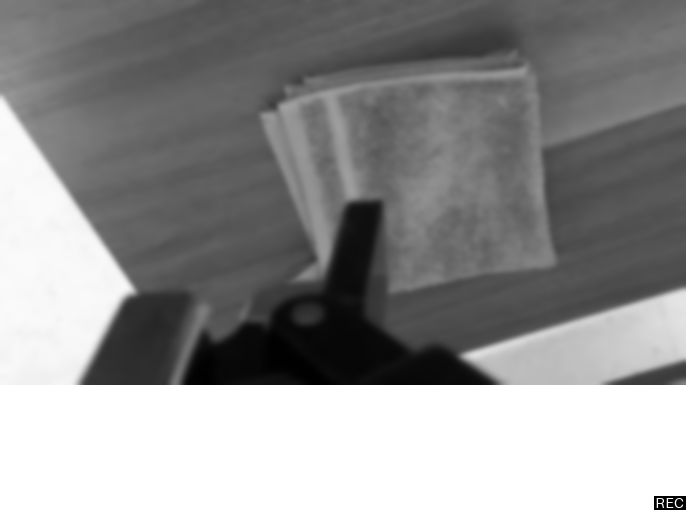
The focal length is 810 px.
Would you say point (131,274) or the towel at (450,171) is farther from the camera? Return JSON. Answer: {"value": "point (131,274)"}
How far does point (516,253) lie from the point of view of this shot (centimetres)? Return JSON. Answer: {"value_cm": 55.5}
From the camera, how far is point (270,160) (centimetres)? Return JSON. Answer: {"value_cm": 57.8}
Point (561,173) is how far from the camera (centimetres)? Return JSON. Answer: {"value_cm": 56.5}
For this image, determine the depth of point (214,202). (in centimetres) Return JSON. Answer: {"value_cm": 60.1}
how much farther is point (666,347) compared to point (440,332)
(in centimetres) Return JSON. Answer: {"value_cm": 99.5}
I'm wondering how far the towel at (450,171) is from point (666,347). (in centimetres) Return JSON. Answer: {"value_cm": 131.1}
